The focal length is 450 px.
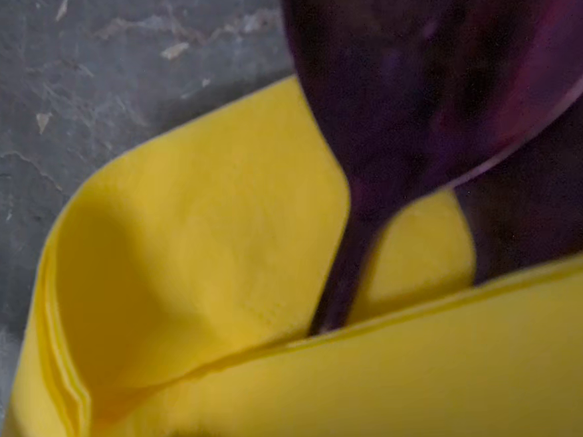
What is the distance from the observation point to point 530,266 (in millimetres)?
61

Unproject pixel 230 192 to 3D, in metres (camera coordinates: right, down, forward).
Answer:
(-0.011, -0.004, 0.076)

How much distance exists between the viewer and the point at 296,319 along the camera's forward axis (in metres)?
0.07

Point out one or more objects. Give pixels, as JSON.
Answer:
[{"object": "dark-purple utensils", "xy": [414, 28]}]

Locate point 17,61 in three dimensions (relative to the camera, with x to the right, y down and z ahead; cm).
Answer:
(-6.7, -3.7, 9.9)

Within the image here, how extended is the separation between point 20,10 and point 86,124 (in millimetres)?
33

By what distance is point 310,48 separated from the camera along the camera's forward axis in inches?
2.67

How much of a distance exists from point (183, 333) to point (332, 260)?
3.2cm

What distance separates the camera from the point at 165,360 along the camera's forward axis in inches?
3.29

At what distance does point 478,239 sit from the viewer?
0.06 metres

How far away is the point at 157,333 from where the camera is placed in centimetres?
8.3

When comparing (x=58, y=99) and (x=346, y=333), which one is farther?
(x=58, y=99)

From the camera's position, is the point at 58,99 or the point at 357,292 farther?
the point at 58,99

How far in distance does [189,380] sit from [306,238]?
0.04 meters

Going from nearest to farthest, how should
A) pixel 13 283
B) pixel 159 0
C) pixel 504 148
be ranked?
pixel 504 148 → pixel 159 0 → pixel 13 283

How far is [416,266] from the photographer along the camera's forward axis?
6.6 cm

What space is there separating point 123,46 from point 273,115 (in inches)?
1.49

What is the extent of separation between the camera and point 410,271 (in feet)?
0.22
